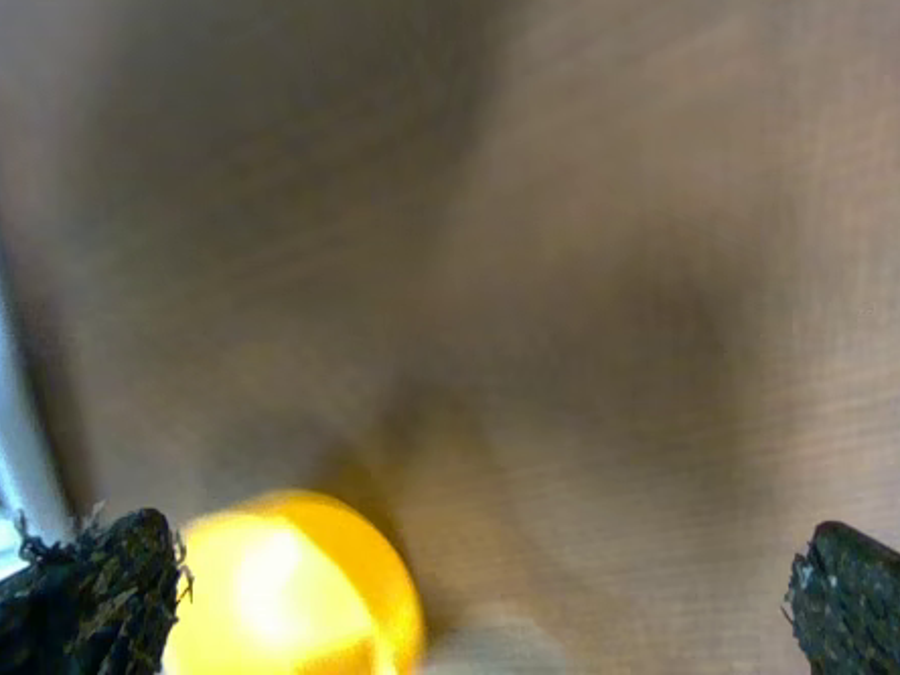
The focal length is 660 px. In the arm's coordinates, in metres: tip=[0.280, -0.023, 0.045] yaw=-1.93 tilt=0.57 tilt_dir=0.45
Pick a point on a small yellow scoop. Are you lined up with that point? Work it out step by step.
Small yellow scoop: at (305, 607)
Where the gripper would land: (602, 457)
Offset right in the image ≈ -0.072 m
Offset up in the image ≈ -0.043 m
Image right, in the arm's axes = (cos(yaw), sin(yaw)) = (cos(-1.93), sin(-1.93)) = (-0.352, -0.936)
Image up, in the arm's axes = (-sin(yaw), cos(yaw)) = (0.936, -0.352)
Move = offset right * image right + offset up * image up = -0.072 * (-0.352, -0.936) + (-0.043) * (0.936, -0.352) = (-0.015, 0.083) m
Target = tip + move = (0.280, -0.023) + (-0.015, 0.083) = (0.265, 0.060) m
Length of the move = sqrt((-0.015)^2 + 0.083^2) = 0.084 m
Lined up (within 0.02 m)? 0.084 >= 0.02, so no
